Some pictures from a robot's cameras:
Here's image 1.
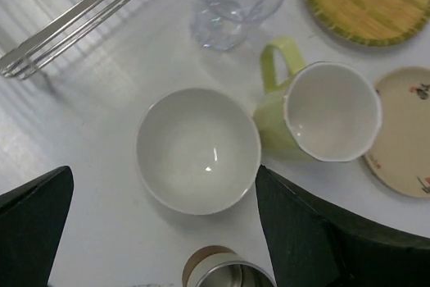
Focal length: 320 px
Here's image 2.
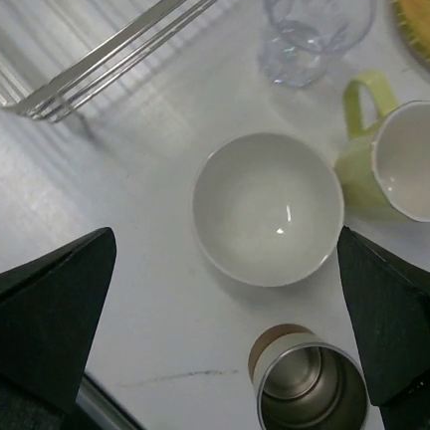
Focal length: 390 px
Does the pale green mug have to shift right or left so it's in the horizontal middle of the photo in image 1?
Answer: left
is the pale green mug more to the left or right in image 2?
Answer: right
